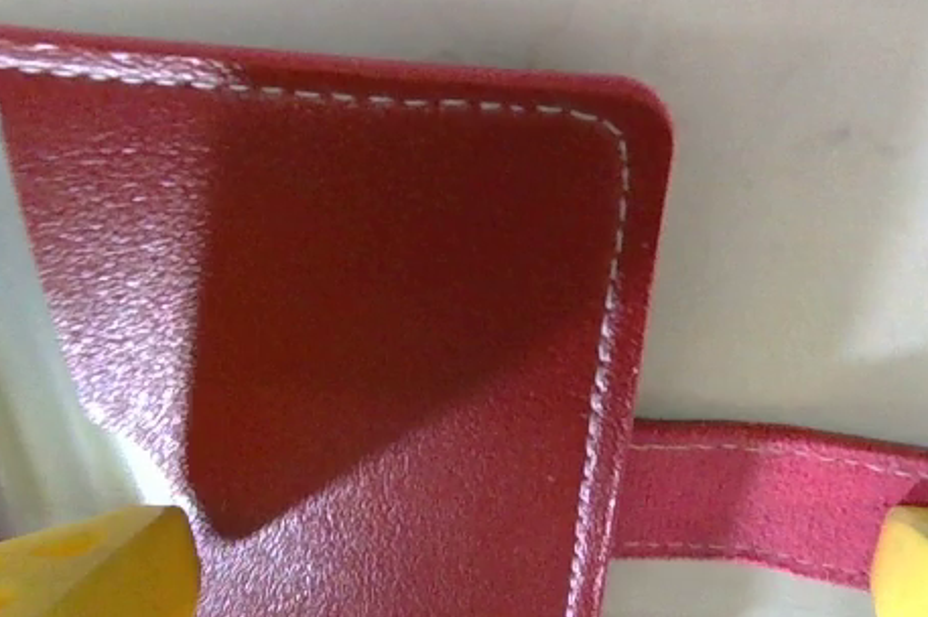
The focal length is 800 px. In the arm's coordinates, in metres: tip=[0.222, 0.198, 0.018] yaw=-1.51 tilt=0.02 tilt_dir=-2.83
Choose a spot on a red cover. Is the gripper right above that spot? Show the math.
Red cover: at (350, 388)
Spot straight below the gripper: (537, 549)
Gap right in the picture ~ -0.020 m
Gap up in the picture ~ 0.024 m
Picture right, in the arm's axes = (cos(yaw), sin(yaw)) = (cos(-1.51), sin(-1.51)) = (0.061, -0.998)
Picture up, in the arm's axes = (-sin(yaw), cos(yaw)) = (0.998, 0.061)
Move = gap right * picture right + gap up * picture up = -0.020 * (0.061, -0.998) + 0.024 * (0.998, 0.061) = (0.023, 0.021) m
Target = tip + move = (0.222, 0.198) + (0.023, 0.021) = (0.245, 0.219) m
Distance to move = sqrt(0.023**2 + 0.021**2) = 0.031 m
Lined up (within 0.02 m)? 0.031 >= 0.02, so no
